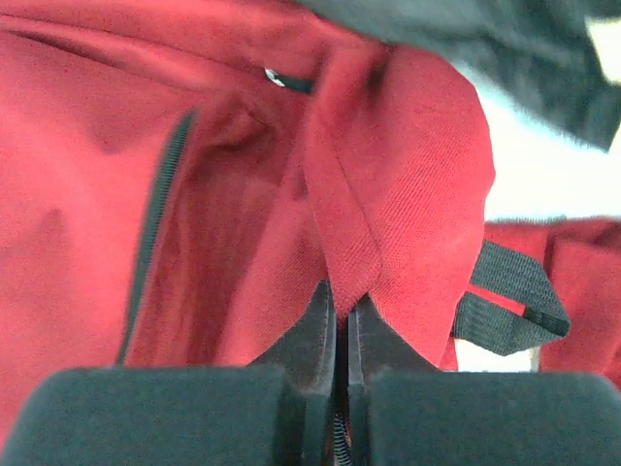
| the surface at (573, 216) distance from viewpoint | 32.5 cm |
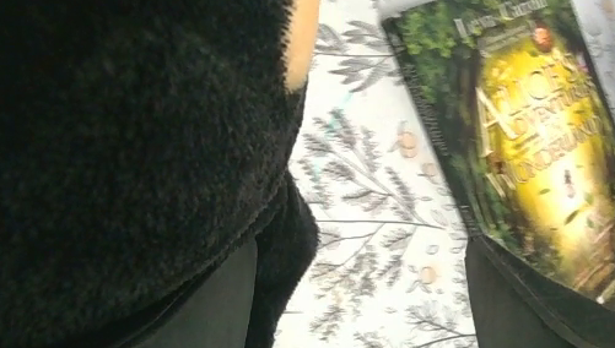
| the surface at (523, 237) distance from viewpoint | 27.3 cm |
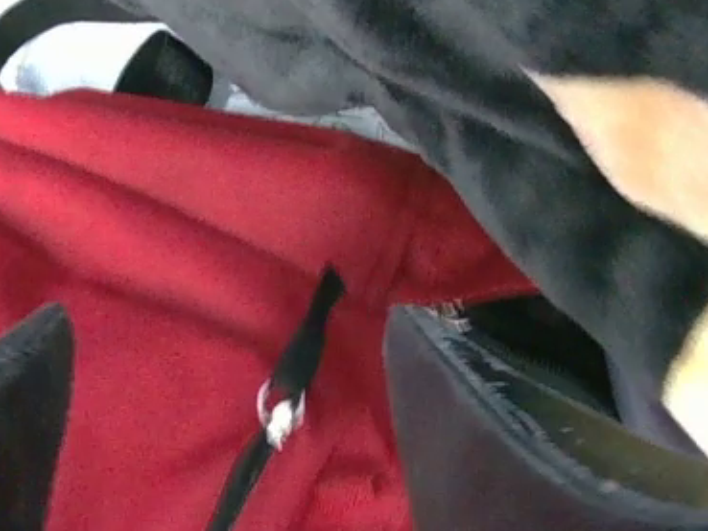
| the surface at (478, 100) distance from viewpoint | 19.9 cm |
